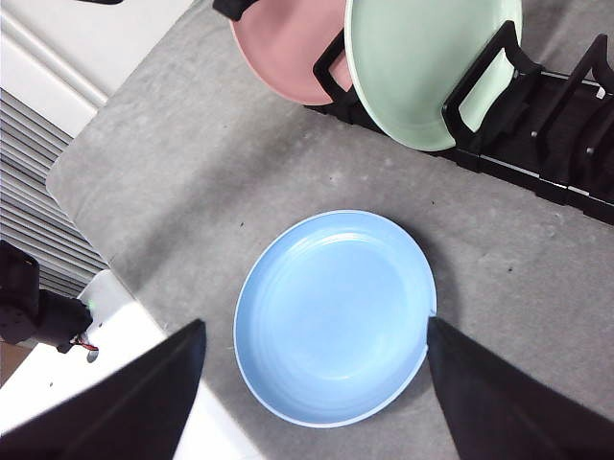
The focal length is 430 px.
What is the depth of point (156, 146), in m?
0.678
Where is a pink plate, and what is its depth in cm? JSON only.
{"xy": [282, 35], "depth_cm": 49.3}
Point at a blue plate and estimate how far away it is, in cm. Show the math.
Pixel: (336, 306)
Opposite edges: (309, 426), (358, 211)
Span in pixels = √((358 − 309)² + (426 − 211)²) = 221 px
Actual span ≈ 19.3 cm
Distance from the camera = focal length × actual span ÷ span in pixels = 430 × 19.3 ÷ 221 = 37.6 cm
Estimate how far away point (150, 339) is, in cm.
50.2
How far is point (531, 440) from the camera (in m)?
0.072
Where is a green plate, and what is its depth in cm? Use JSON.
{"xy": [410, 48], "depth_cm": 38.3}
